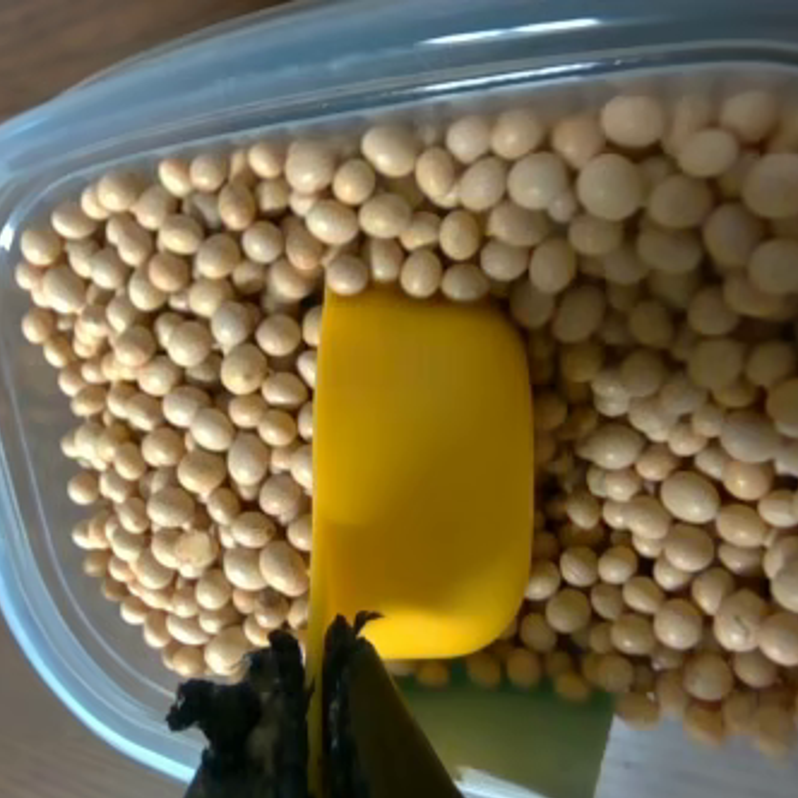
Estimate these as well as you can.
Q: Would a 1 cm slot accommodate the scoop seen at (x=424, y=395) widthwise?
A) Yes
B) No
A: B) No
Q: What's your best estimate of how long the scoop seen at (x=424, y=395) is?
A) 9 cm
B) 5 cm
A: B) 5 cm
